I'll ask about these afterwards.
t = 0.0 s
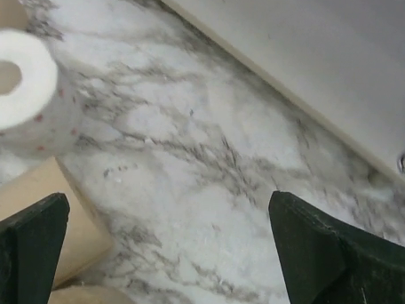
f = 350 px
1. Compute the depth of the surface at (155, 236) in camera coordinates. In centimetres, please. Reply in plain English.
The depth is 40.7cm.
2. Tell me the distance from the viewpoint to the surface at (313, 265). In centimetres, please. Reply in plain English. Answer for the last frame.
The surface at (313, 265) sits about 10.4cm away.
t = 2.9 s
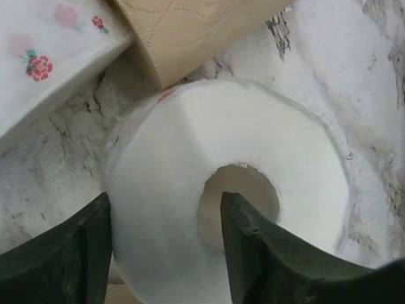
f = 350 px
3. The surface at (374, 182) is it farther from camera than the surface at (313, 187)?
yes
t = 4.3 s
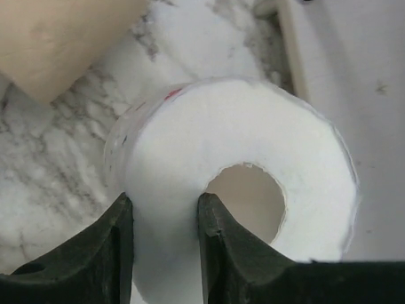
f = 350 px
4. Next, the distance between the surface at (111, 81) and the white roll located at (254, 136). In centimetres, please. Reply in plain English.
Roughly 21.3cm in a straight line.
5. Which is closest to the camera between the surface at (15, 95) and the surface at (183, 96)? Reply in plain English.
That would be the surface at (183, 96).
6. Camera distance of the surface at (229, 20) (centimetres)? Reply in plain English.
Around 35.6cm.
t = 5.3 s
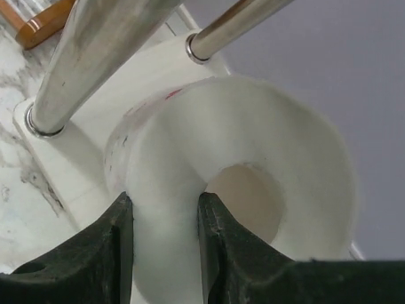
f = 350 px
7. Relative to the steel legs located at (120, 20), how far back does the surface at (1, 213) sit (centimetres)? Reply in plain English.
The surface at (1, 213) sits 18.7cm further back.
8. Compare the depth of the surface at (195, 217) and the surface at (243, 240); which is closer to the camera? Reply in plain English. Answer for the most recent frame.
The surface at (243, 240).
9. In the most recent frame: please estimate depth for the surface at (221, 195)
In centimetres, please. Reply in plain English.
It's about 15.7cm away.
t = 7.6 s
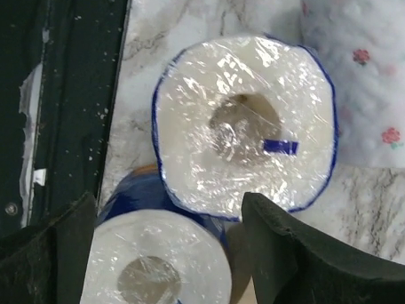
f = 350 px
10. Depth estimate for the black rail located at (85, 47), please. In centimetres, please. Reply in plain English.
About 28.9cm.
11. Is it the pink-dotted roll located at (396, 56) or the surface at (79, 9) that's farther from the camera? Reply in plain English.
The surface at (79, 9) is the more distant one.
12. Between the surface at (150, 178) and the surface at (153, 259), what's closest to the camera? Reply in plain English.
The surface at (153, 259), by the look of it.
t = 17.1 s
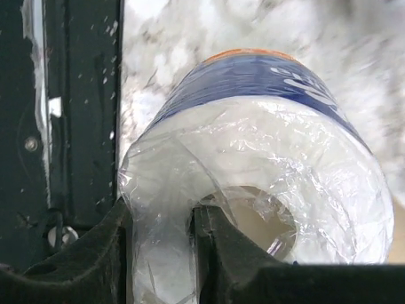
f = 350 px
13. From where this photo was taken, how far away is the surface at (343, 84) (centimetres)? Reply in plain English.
I'd say 29.0cm.
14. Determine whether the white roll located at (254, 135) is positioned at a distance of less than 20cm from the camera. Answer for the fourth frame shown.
yes
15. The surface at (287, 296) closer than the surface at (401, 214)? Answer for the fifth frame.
yes
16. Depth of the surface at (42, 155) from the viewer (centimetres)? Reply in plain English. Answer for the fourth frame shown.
Around 25.2cm.
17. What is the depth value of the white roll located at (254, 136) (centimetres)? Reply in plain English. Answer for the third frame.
Approximately 13.6cm.
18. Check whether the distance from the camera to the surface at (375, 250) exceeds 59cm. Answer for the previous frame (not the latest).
no
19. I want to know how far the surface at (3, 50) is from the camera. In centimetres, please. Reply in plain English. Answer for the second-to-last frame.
It's 28.7cm away.
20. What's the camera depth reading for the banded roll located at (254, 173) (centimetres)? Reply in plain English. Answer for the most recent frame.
The depth is 13.3cm.
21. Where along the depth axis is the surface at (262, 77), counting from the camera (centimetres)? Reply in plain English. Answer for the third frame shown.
That's 37.7cm.
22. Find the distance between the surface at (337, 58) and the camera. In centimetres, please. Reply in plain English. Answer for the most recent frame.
That's 28.3cm.
